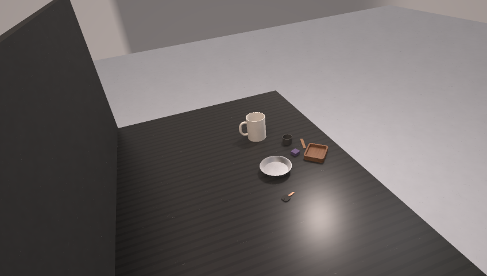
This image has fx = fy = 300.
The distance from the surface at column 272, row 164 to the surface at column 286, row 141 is 13.9 centimeters.
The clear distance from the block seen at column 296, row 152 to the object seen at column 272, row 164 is 5.2 centimeters.
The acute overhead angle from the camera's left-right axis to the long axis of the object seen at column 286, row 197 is 38°.
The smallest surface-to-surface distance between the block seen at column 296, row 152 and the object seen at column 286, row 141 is 4.7 centimeters.
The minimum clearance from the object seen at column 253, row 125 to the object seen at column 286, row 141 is 7.5 centimeters.
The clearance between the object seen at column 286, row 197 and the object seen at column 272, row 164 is 7.1 centimeters.
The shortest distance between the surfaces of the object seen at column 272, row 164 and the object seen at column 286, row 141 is 10.4 centimeters.
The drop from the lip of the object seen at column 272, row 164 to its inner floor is 1.7 centimeters.
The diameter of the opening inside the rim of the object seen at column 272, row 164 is 10.6 centimeters.
